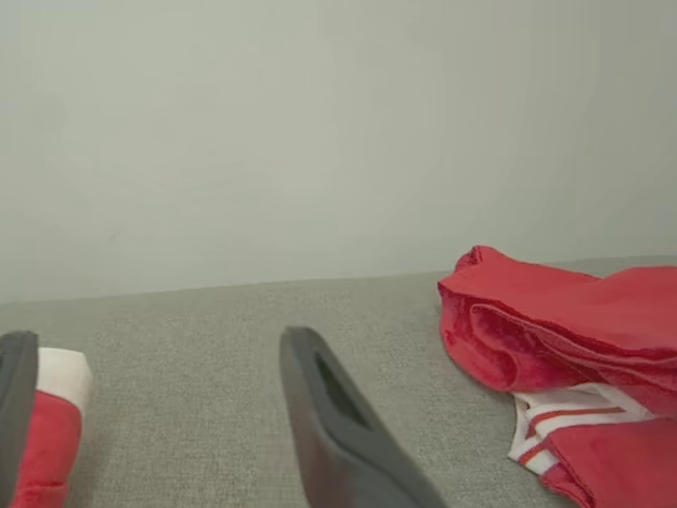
- est. distance the surface at (421, 133) to the surface at (446, 86): 4.1 centimetres
- farther one between the surface at (446, 86) and the surface at (376, 491): the surface at (446, 86)
- closer one (the surface at (292, 109), the surface at (594, 341)): the surface at (594, 341)
- distance from camera to the surface at (603, 333): 28.3 centimetres
- the surface at (421, 133) depth from viewpoint: 57.8 centimetres
- the surface at (348, 20) distance from viewpoint: 53.8 centimetres
